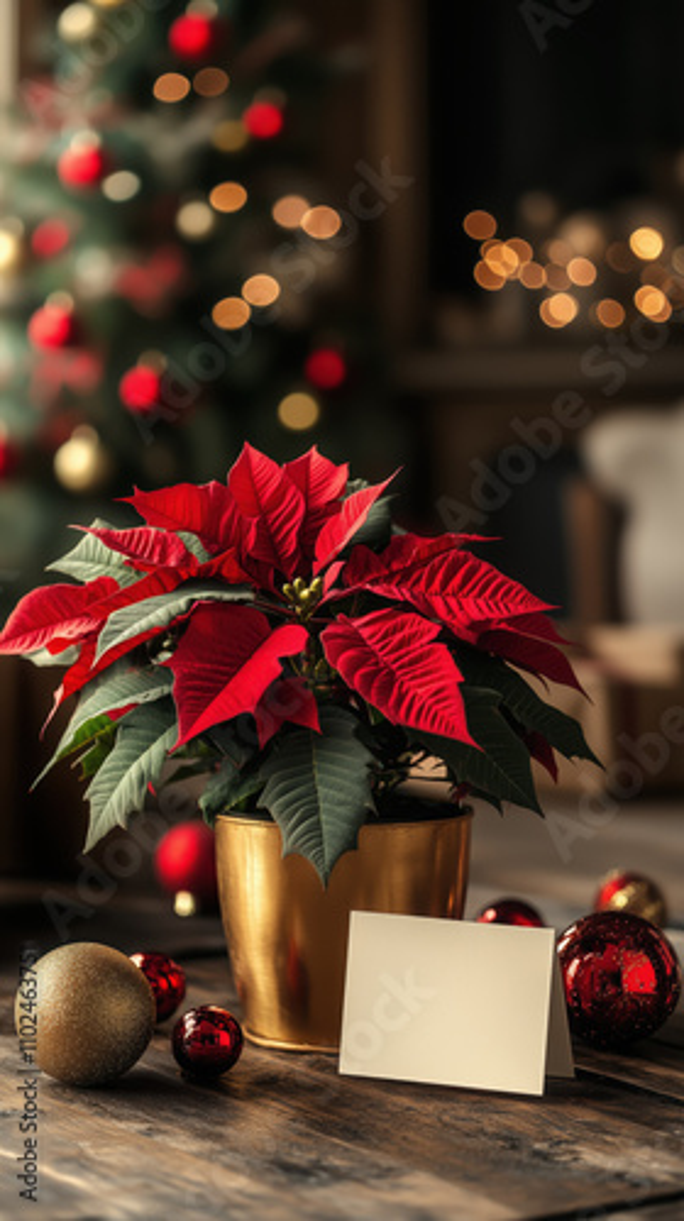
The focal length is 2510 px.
Operator: Would you say the red petal seen at (399, 670) is wider than 8.8 centimetres? Yes or no?
Robot: No.
Operator: What is the longest measurement of the red petal seen at (399, 670)? No need to be exact.
Robot: 9 centimetres.
Operator: How long would the red christmas ornament seen at (189, 865) be if I held it up to a ruler? No need to be exact.
Robot: 6 centimetres.
Operator: Can I get the width of the white place card seen at (453, 1004)? No need to be exact.
Robot: 11 centimetres.
Operator: What's the range from the camera to the red petal seen at (399, 670)? No need to be exact.
Robot: 127 centimetres.
Operator: Is the green leaf seen at (321, 789) nearer the camera than the red christmas ornament seen at (189, 865), or is it the reverse?
Robot: The green leaf.
Operator: Does a 10 centimetres opening suffice to grasp the green leaf seen at (321, 789) across its width? Yes or no?
Robot: Yes.
Operator: how wide the brass planter seen at (318, 916) is? No need to be exact.
Robot: 13 centimetres.
